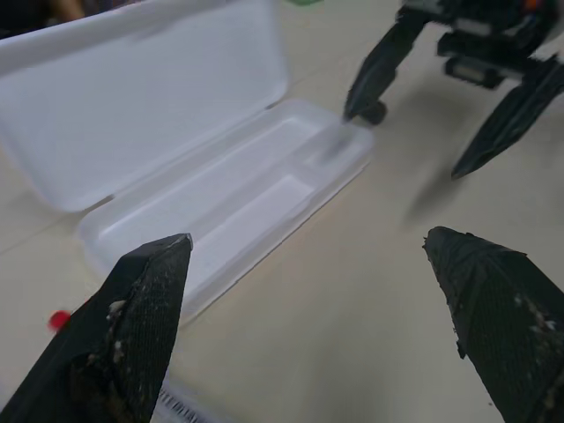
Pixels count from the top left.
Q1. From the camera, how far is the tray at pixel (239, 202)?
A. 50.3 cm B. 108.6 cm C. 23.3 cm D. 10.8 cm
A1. C. 23.3 cm

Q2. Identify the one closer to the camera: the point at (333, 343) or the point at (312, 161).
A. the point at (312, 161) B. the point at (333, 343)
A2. B. the point at (333, 343)

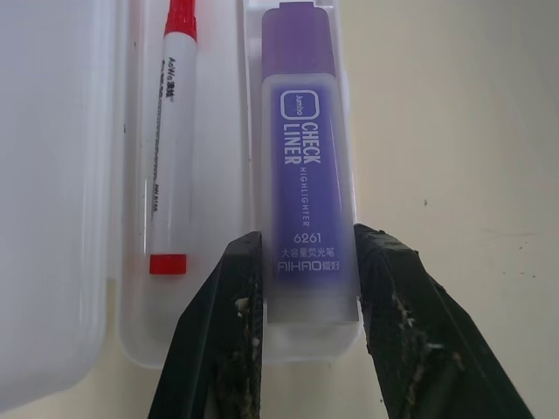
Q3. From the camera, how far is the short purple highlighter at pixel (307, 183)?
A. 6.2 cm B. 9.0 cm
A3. B. 9.0 cm

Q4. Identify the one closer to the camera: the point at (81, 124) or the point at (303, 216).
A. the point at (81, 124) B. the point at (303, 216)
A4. B. the point at (303, 216)

